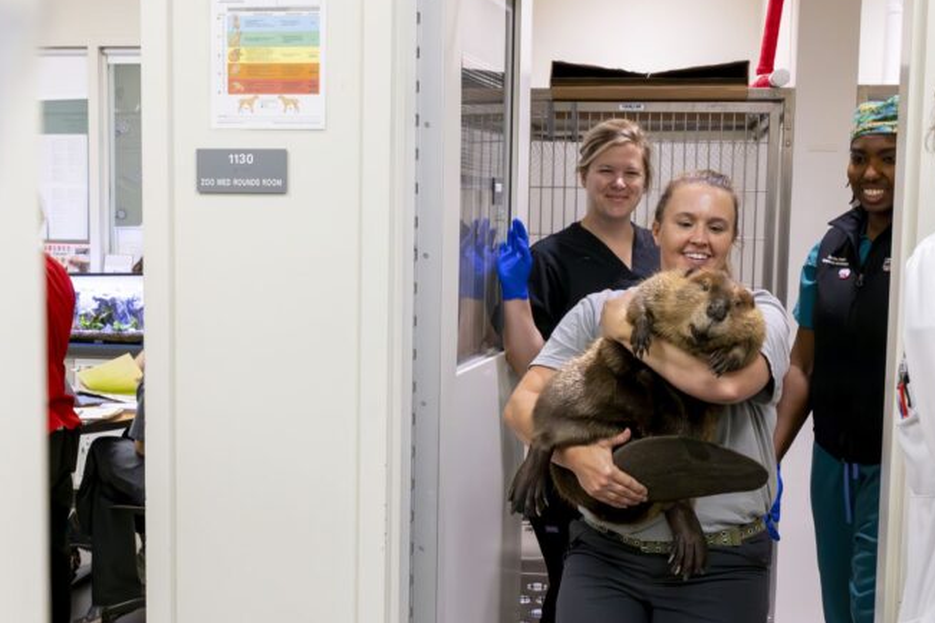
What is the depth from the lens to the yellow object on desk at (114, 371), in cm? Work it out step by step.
Edge pixels: (77, 372), (143, 374)
Physical size parallel to the image plane ≈ 27.8 cm
Apparent size = √((143 - 77)² + (374 - 372)²) = 66 px
Focal length ≈ 1210 px
Depth = focal length · physical size / apparent size = 1210 · 27.8 / 66 = 509.7 cm
